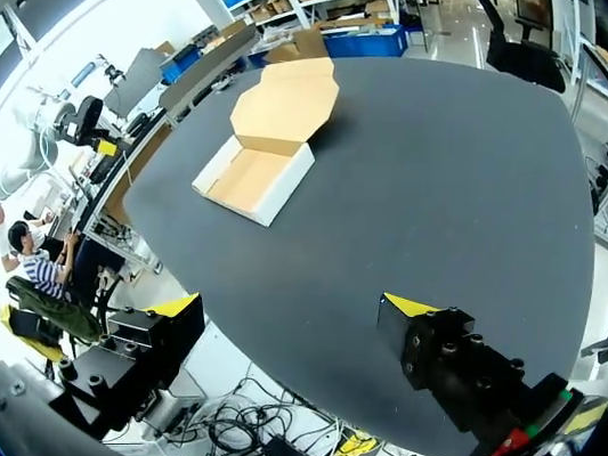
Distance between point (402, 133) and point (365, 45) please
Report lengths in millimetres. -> 2247 millimetres
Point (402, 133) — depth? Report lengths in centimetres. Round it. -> 35 centimetres
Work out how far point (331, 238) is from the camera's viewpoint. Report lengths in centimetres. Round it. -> 31 centimetres
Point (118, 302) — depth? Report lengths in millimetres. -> 1632 millimetres
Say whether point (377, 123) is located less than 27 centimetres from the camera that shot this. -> No
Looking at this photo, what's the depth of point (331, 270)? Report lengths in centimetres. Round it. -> 29 centimetres
